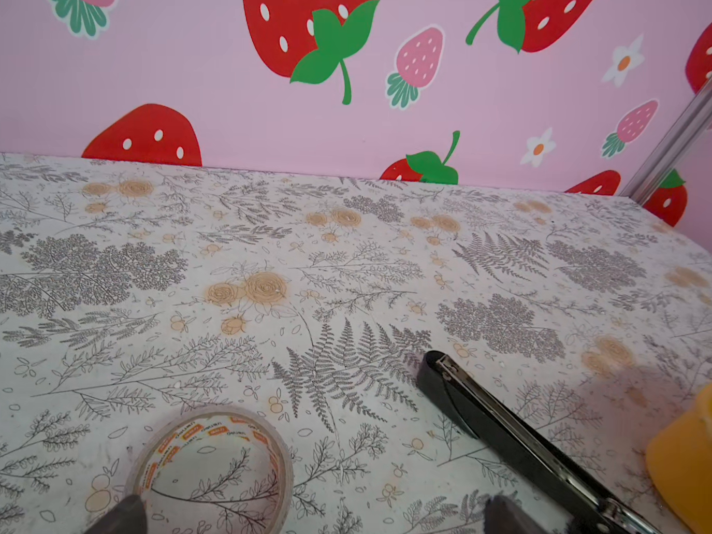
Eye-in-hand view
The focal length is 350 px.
If the gripper's lateral error is its position minus the translucent tape roll's, with leftward positive in the camera view, is that error positive or negative? Answer: negative
Would the translucent tape roll sit on the left once the photo is rotated through 180 degrees? Answer: no
